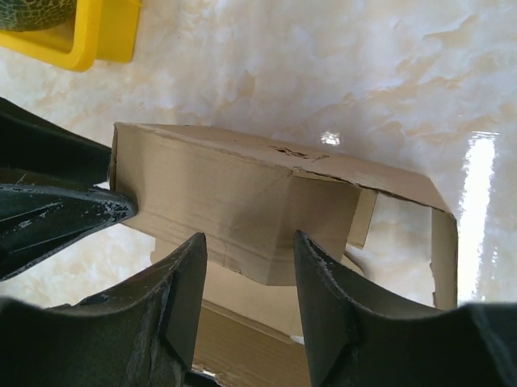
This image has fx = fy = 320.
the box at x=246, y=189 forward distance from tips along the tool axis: 1.7 cm.
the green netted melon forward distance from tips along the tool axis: 17.5 cm.
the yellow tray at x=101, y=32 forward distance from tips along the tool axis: 17.1 cm.
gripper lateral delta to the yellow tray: 11.6 cm left.
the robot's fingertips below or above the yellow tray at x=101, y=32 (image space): Below.
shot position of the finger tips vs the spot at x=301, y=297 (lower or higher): Higher.
